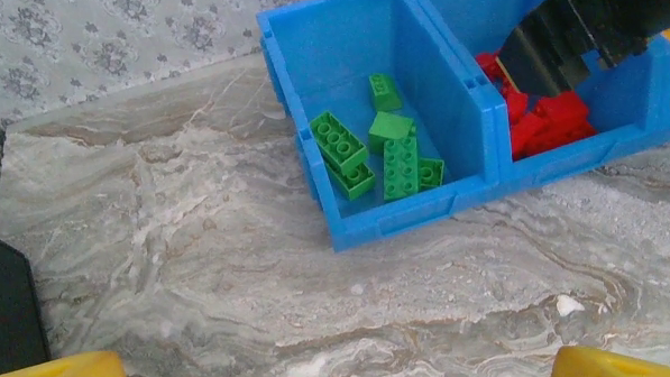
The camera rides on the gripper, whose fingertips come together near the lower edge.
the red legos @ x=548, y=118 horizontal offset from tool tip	right by 212 millimetres
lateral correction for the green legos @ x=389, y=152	right
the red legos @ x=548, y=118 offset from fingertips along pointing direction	364 millimetres
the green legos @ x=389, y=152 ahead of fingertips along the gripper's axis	336 millimetres
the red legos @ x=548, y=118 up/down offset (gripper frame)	down by 35 millimetres
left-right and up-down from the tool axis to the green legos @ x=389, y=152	right by 53 millimetres and down by 62 millimetres
